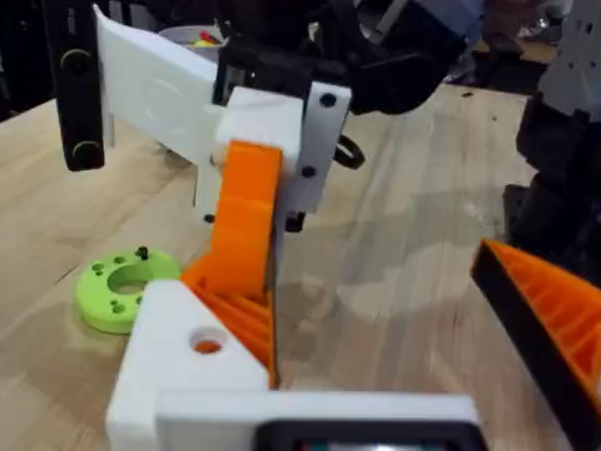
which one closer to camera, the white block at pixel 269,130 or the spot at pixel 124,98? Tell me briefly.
The white block at pixel 269,130, I think.

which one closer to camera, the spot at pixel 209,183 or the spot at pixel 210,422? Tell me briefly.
The spot at pixel 210,422, I think.

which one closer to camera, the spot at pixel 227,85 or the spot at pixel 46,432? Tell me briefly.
The spot at pixel 227,85, I think.

